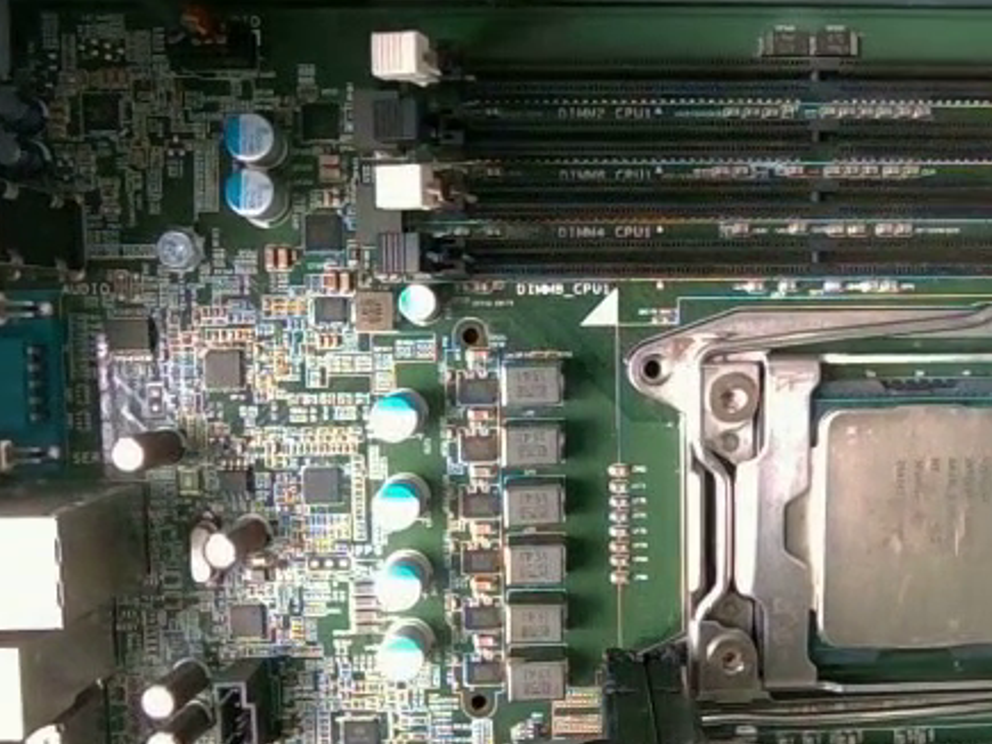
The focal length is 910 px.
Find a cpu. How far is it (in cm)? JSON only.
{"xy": [933, 523], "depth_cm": 15.8}
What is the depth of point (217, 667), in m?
0.163
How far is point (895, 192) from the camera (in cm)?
16.0
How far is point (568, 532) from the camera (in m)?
0.164
